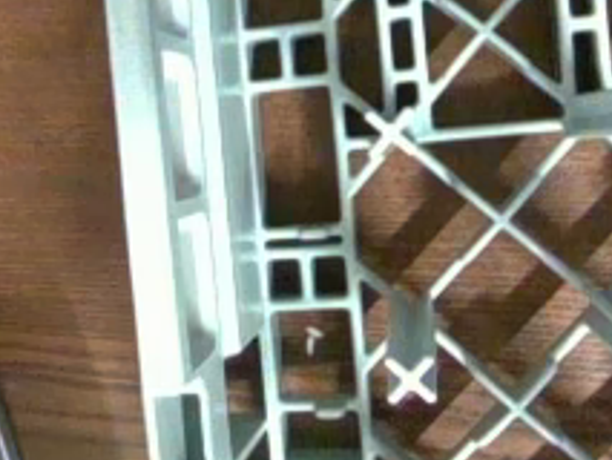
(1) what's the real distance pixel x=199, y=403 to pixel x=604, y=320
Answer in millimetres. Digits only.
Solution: 111
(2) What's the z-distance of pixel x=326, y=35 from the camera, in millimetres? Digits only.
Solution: 280
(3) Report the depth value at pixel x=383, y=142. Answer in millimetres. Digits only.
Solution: 276
